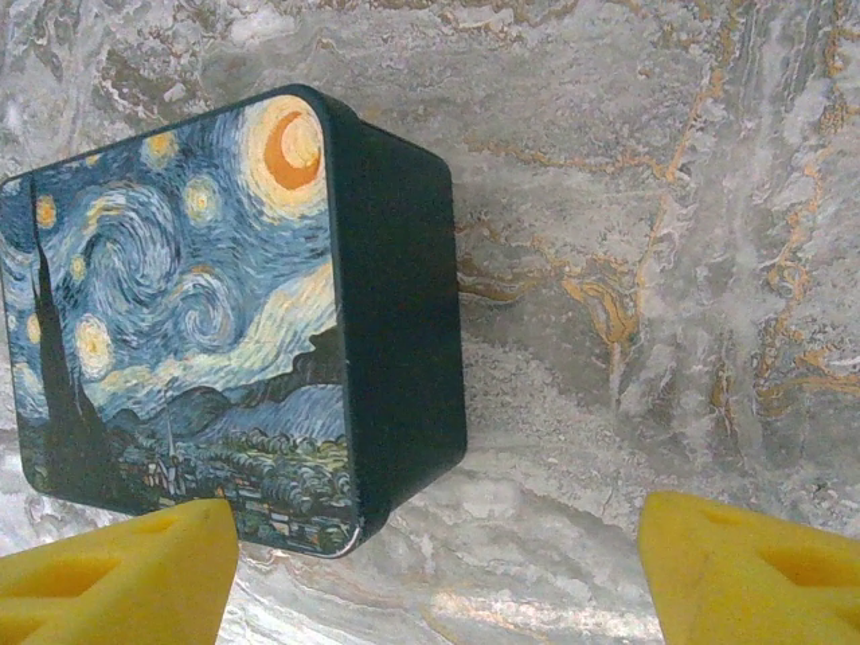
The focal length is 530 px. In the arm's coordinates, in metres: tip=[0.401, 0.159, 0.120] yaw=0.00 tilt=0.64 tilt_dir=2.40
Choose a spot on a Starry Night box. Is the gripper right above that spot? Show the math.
Starry Night box: at (231, 278)
Going straight down, the gripper lands at: (578, 415)
Gap right in the picture ~ -0.080 m
Gap up in the picture ~ 0.048 m
Picture right, in the arm's axes = (cos(yaw), sin(yaw)) = (cos(0.00), sin(0.00)) = (1.000, 0.000)
Picture up, in the arm's axes = (-sin(yaw), cos(yaw)) = (0.000, 1.000)
Move = gap right * picture right + gap up * picture up = -0.080 * (1.000, 0.000) + 0.048 * (0.000, 1.000) = (-0.080, 0.048) m
Target = tip + move = (0.401, 0.159) + (-0.080, 0.048) = (0.321, 0.207) m
Distance to move = sqrt((-0.080)**2 + 0.048**2) = 0.093 m
Lined up (within 0.02 m)? 0.093 >= 0.02, so no
